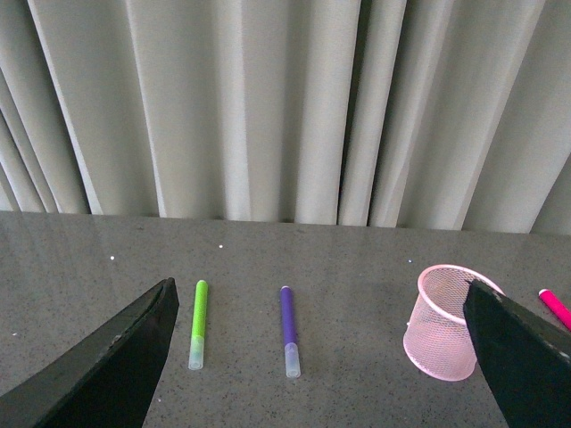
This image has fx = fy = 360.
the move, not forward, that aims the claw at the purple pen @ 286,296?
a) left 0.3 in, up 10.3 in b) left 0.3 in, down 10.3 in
b)

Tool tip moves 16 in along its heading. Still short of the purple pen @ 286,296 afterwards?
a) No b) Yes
a)

